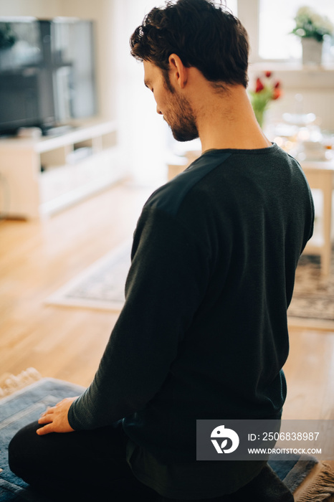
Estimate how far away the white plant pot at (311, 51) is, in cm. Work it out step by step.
Edge pixels: (311, 37), (311, 65)
True span ≈ 21.5 cm
Span in the image = 65 - 37 = 28 px
Focal length ≈ 570 px
Distance = focal length · true span / span in the image = 570 · 21.5 / 28 = 437.7 cm
